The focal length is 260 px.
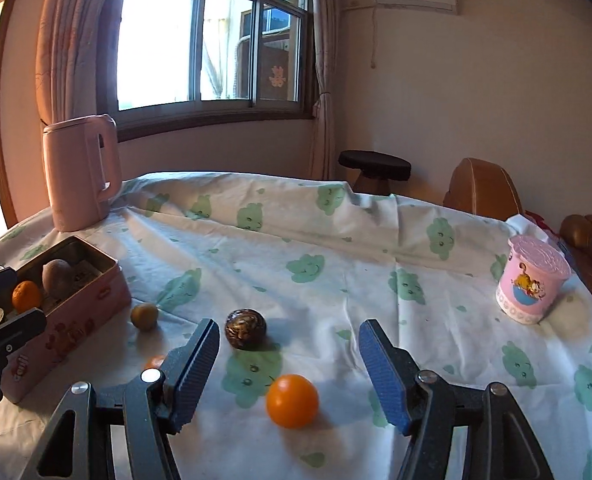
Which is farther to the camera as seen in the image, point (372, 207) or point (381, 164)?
point (381, 164)

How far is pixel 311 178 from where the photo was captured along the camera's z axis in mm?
2420

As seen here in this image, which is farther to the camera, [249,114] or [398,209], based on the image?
[249,114]

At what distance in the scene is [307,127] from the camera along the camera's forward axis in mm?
2188

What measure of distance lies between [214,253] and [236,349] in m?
0.16

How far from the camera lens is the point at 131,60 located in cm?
90.3

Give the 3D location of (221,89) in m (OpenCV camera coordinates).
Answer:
(-0.484, -1.013, 1.490)

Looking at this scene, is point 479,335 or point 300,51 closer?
point 479,335

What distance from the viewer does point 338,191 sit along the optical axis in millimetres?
400

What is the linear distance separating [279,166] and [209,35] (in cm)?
117.2

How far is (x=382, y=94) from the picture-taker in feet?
6.78

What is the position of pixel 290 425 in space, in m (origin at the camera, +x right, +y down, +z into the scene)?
(-0.003, 0.118, 0.137)

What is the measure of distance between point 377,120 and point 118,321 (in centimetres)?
250.9

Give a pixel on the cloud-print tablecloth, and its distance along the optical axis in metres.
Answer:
(327, 225), 0.371 metres

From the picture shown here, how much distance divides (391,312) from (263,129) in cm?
178.5

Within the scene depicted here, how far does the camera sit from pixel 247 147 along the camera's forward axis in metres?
1.70

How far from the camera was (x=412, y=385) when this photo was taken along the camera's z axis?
0.221 ft

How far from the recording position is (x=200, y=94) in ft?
4.29
